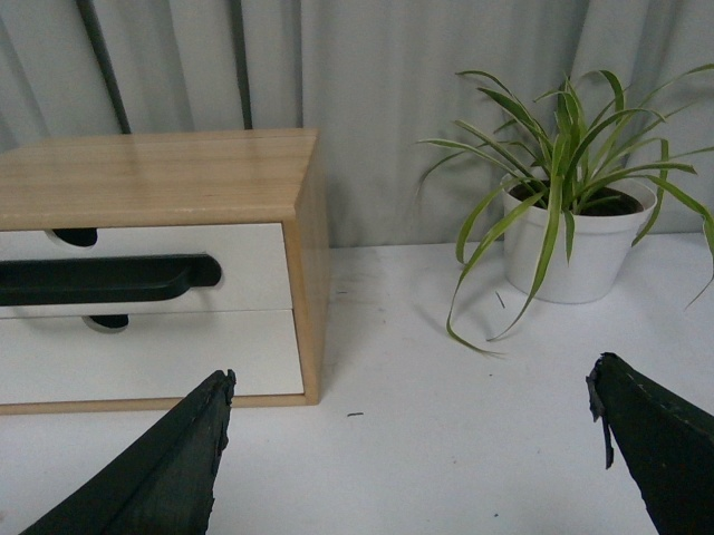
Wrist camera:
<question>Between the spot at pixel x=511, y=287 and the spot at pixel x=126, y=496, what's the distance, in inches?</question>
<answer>Around 23.8 in, point to point.</answer>
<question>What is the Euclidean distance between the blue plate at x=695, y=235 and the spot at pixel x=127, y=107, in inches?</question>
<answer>The camera can't see the blue plate from here.</answer>
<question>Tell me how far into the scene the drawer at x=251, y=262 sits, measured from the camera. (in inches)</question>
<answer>Its depth is about 13.7 in.</answer>
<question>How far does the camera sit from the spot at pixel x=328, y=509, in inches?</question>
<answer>Looks like 13.6 in.</answer>
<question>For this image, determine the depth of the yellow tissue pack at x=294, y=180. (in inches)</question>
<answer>I don't see a yellow tissue pack.</answer>
